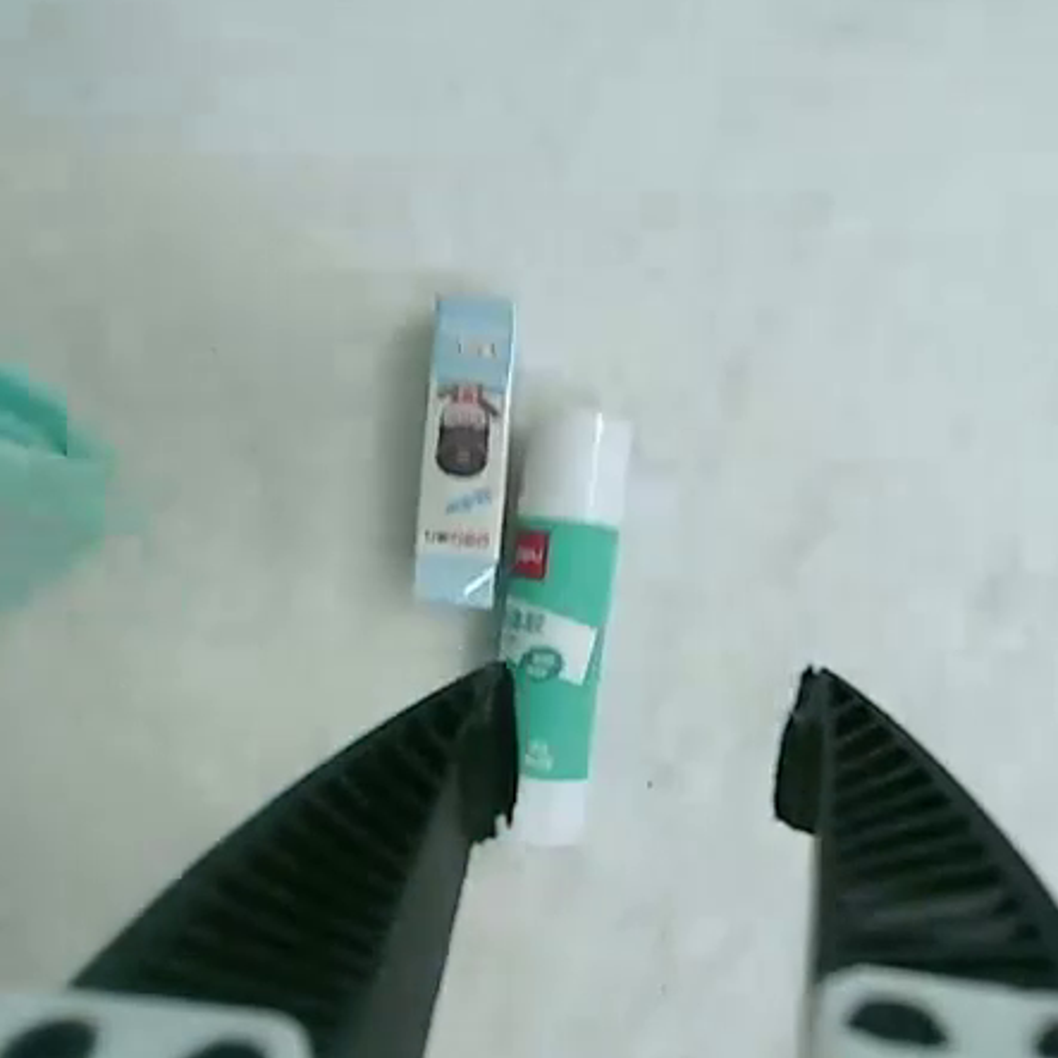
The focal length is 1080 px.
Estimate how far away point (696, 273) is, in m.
0.237
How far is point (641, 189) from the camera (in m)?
0.238
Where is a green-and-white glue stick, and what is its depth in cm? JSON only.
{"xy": [576, 452], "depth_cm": 21.7}
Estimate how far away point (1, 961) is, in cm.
22.2
